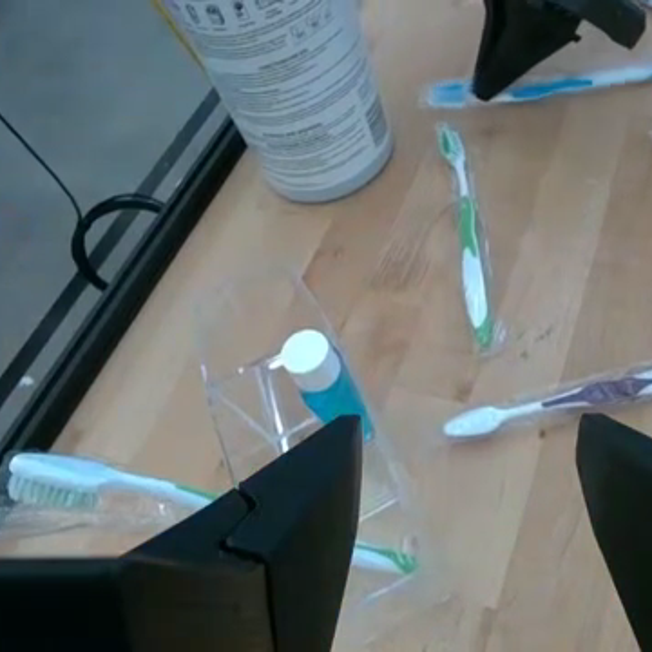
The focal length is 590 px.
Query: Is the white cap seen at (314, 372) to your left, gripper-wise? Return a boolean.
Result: true
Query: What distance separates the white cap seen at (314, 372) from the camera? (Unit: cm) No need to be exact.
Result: 26 cm
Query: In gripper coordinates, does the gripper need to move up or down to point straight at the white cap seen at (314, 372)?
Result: down
